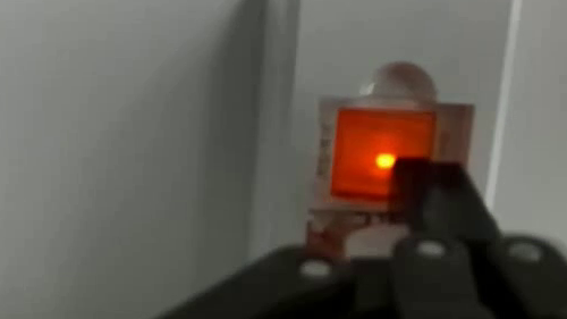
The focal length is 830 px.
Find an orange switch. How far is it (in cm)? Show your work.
Pixel: (381, 135)
Opposite edges: (333, 151), (429, 157)
Size in pixels = √((429 − 333)² + (157 − 151)²) = 96 px
Physical size ≈ 2.0 cm
Depth = focal length × physical size ÷ size in pixels = 830 × 2.0 ÷ 96 = 17.3 cm
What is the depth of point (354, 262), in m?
0.131
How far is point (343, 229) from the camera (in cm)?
17.3
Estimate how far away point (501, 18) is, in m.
0.166
